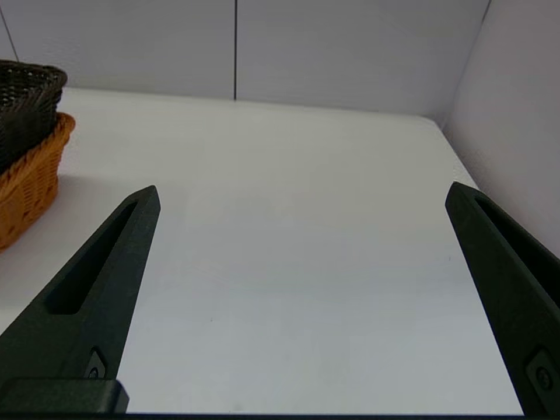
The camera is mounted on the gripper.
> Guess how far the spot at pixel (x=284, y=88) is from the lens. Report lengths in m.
approximately 0.659 m
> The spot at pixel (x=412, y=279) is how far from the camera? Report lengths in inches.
approximately 14.5 in
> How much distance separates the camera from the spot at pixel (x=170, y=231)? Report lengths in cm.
approximately 39.4 cm
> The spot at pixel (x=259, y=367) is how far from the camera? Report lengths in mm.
approximately 285 mm
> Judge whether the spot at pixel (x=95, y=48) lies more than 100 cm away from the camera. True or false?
false
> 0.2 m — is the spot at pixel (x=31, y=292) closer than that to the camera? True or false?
false
